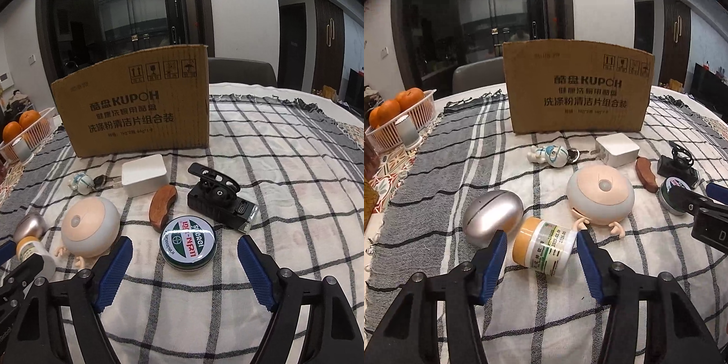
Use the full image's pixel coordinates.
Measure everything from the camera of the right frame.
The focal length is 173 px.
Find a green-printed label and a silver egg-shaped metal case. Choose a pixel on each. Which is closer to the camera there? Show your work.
Green-printed label: at (543, 249), depth ≈ 11.1 cm
Silver egg-shaped metal case: at (492, 217), depth ≈ 14.4 cm
Compare the depths: 11.1 < 14.4
Closer to the camera: green-printed label
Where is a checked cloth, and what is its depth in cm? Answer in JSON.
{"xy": [653, 254], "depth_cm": 13.3}
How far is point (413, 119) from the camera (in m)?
0.322
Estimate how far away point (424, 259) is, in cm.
13.8
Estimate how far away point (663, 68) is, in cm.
168.1
